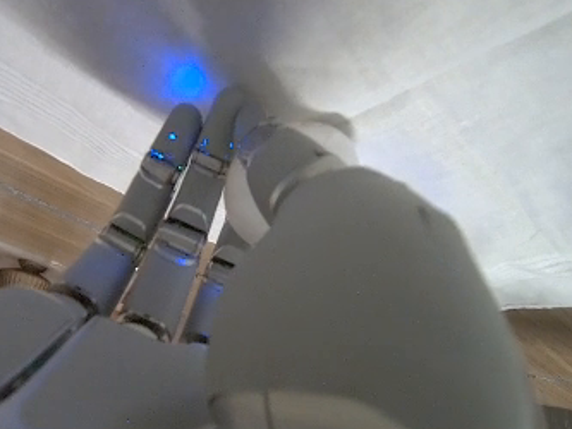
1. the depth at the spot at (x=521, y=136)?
161 millimetres
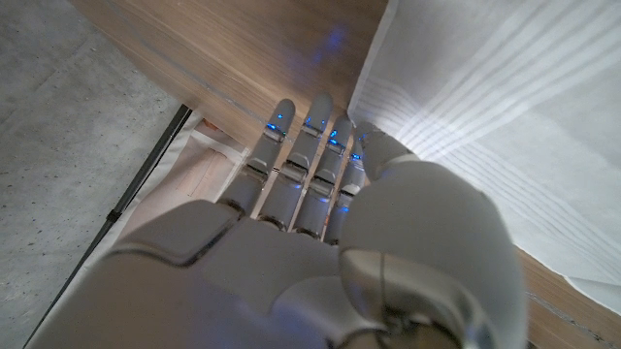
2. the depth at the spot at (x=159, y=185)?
587 millimetres
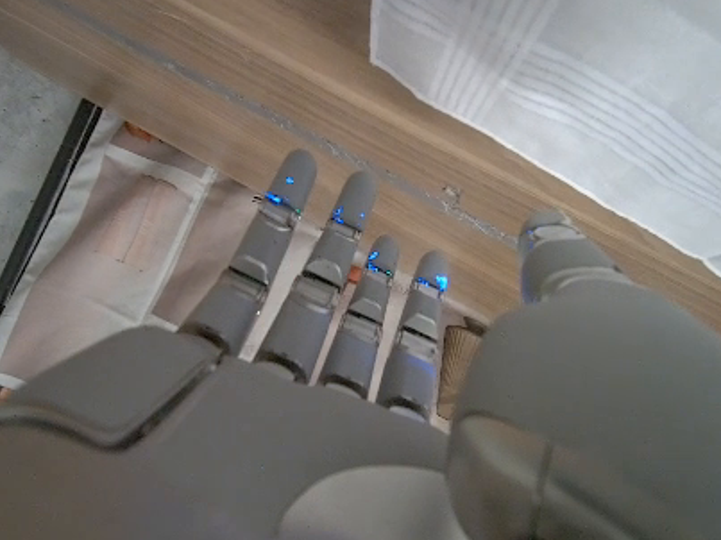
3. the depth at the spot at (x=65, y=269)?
598 millimetres
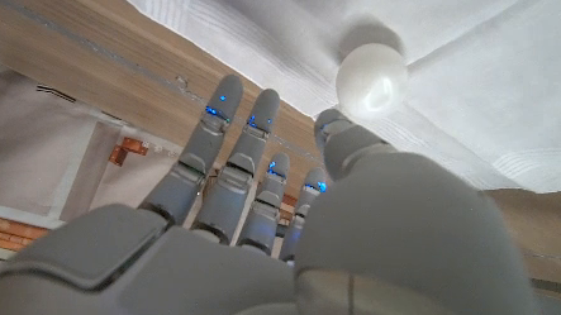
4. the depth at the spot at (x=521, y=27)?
160 millimetres
